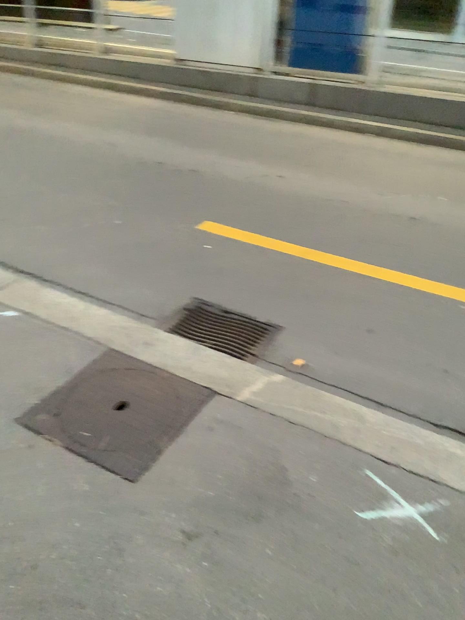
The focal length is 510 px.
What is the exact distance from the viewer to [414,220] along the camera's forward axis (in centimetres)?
387

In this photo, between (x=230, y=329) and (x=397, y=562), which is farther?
(x=230, y=329)

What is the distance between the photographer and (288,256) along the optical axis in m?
3.25

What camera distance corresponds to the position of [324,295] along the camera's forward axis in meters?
2.89

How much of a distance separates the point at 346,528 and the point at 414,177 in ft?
12.7

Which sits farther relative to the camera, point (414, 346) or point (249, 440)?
point (414, 346)

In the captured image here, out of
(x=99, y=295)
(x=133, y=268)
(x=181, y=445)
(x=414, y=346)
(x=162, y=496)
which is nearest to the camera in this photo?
(x=162, y=496)

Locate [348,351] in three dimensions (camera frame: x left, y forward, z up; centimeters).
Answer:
(-56, 247, -23)

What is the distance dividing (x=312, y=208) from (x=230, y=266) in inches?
46.3

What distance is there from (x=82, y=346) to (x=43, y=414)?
41cm

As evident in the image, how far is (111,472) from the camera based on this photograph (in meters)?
1.65

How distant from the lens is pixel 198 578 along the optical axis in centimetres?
136

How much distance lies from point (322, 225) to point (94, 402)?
233 centimetres

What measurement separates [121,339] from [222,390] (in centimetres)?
56

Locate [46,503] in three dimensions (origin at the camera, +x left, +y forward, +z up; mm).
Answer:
(551, 1525, -596)

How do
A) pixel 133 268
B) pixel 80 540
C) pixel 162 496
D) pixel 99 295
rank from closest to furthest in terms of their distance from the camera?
pixel 80 540 < pixel 162 496 < pixel 99 295 < pixel 133 268

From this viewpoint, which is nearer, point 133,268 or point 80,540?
point 80,540

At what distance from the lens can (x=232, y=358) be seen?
2264 millimetres

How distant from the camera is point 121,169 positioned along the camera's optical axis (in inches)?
177

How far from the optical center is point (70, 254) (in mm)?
3172

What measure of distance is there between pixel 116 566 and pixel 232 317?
1494 mm

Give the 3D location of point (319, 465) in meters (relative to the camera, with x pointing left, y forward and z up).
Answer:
(-0.30, 1.74, -0.55)

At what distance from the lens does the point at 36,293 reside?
2693 millimetres
